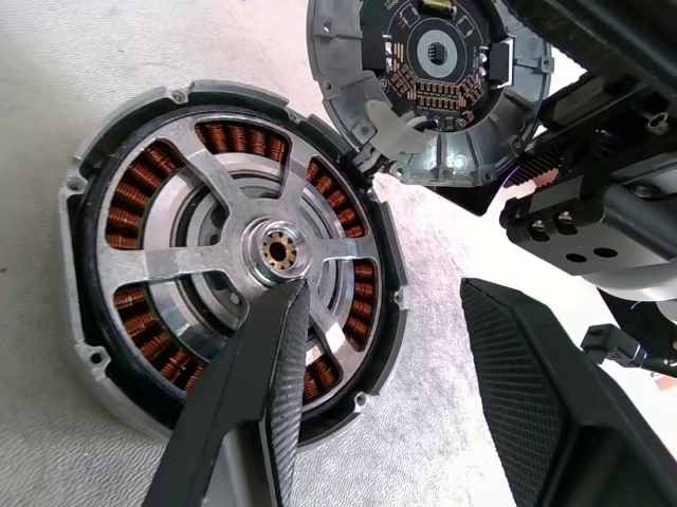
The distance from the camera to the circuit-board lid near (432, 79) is 0.131 meters.
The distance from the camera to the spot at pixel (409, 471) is 0.147 meters.
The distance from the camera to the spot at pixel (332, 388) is 0.122 meters.
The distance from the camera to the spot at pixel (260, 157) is 0.124 meters.
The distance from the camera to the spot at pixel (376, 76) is 0.125 meters.
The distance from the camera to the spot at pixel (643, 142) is 0.105 meters.
